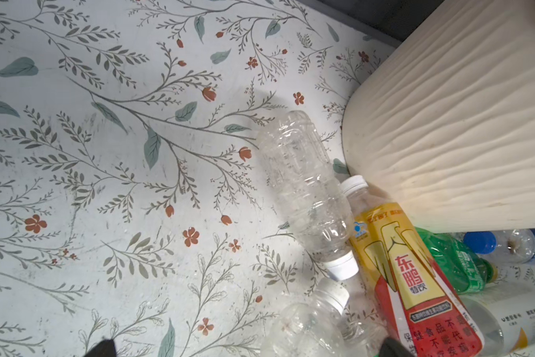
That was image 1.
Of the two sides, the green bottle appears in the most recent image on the right.
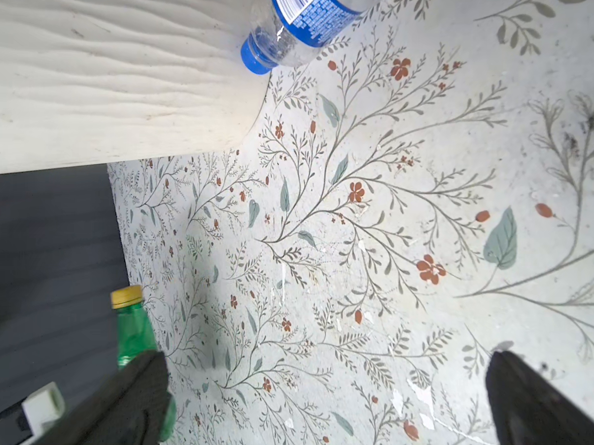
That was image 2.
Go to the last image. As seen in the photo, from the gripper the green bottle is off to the left.
